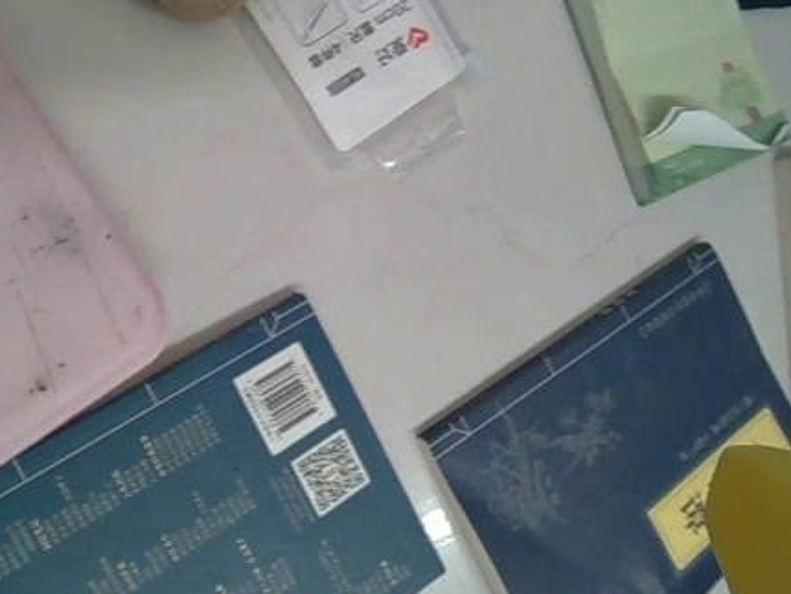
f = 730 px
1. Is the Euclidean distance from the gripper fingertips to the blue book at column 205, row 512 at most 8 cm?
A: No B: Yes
A
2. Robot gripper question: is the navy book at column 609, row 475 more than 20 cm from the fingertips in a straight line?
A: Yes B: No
A
